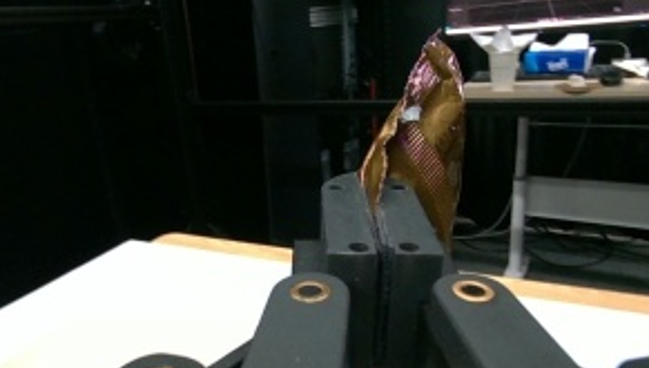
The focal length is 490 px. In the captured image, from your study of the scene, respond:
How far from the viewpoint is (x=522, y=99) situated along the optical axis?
1.111 metres

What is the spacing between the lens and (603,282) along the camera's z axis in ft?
5.614

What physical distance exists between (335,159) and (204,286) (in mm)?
1508

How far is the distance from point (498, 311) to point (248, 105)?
4.784ft

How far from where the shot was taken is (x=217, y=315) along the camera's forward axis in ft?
1.762

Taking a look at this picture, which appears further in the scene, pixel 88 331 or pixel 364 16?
pixel 364 16

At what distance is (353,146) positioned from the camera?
2139mm

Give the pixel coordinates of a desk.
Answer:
[616, 85]

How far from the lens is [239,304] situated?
1.814 feet

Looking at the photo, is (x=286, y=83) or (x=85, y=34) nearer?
(x=85, y=34)

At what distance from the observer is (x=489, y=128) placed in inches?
77.00

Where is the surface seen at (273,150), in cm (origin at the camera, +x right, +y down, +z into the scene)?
(-17.3, -11.2, 164.1)

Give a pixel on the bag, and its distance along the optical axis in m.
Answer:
(422,134), 0.121 m

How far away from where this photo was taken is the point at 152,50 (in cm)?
150.2

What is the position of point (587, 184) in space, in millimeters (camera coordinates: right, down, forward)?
(875, 0, 1613)

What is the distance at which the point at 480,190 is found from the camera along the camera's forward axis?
2.044 metres

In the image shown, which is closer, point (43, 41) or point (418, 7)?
point (43, 41)

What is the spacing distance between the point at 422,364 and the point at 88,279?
672mm

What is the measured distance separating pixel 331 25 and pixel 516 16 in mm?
752
